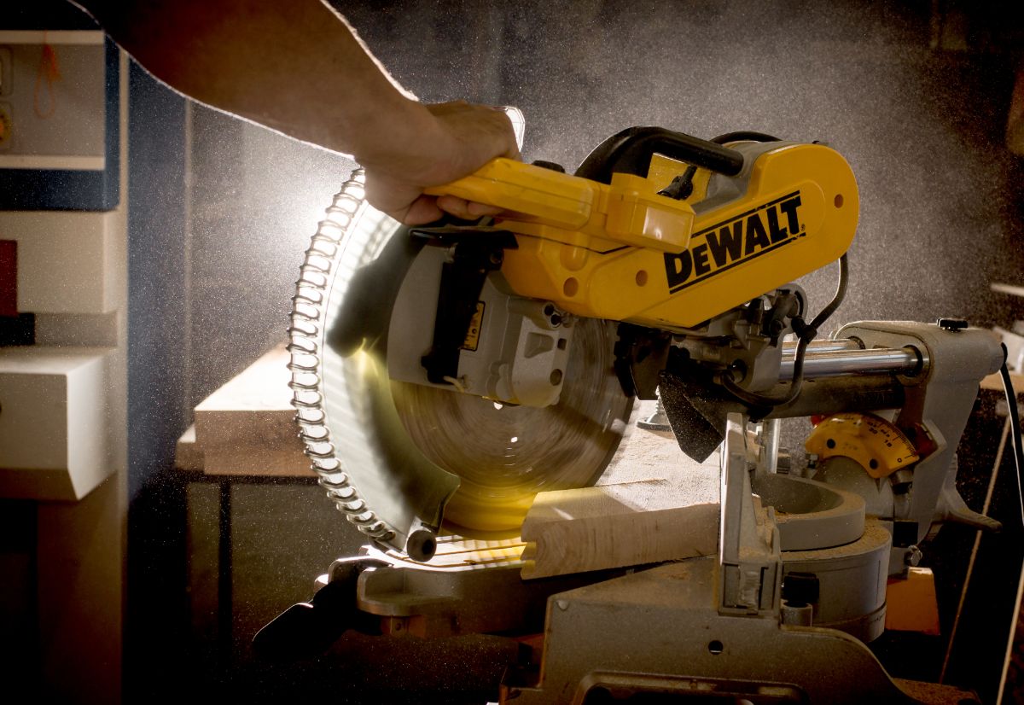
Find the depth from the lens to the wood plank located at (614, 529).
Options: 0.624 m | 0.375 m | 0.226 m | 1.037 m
1.037 m

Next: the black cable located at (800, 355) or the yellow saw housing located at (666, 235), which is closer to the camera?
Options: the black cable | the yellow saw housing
the yellow saw housing

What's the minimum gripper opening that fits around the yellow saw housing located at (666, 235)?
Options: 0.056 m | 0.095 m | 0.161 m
0.161 m

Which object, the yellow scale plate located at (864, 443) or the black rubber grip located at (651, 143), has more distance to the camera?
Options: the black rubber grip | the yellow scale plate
the yellow scale plate

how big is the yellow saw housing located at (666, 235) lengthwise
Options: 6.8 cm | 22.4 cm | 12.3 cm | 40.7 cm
40.7 cm

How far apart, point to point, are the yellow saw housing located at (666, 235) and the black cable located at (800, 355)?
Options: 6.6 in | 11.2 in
11.2 in

